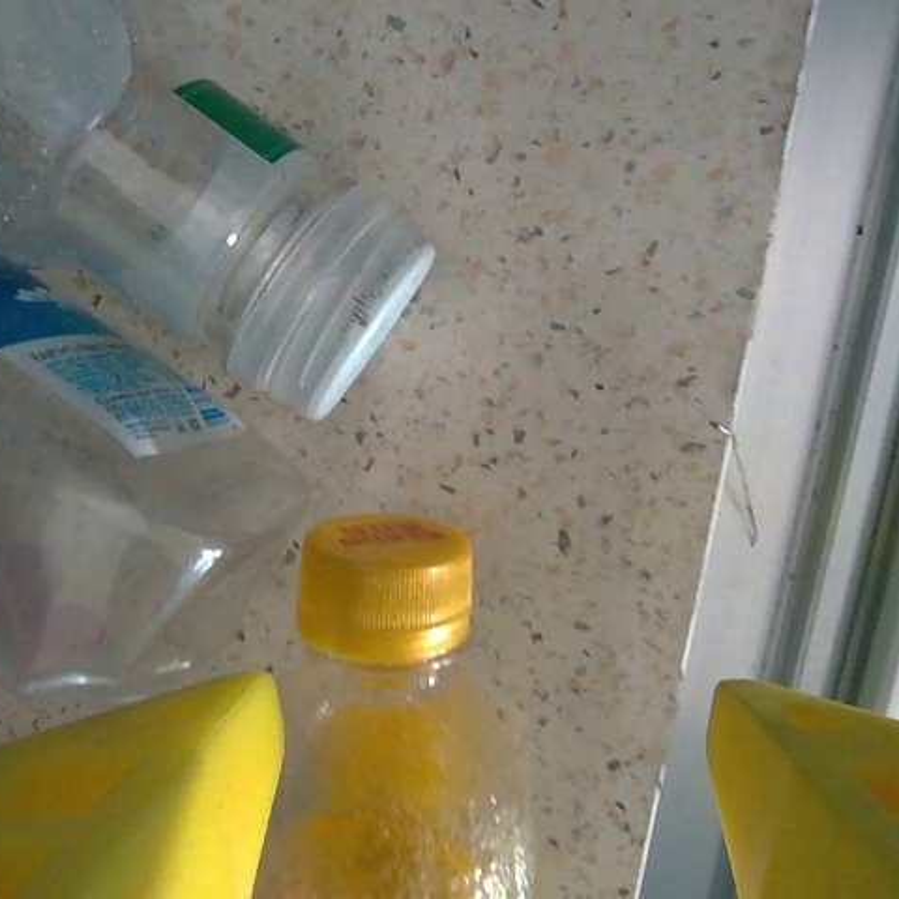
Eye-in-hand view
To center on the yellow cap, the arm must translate left.
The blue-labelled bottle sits 80 millimetres from the gripper's fingertips.
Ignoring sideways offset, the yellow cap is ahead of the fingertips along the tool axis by 24 millimetres.
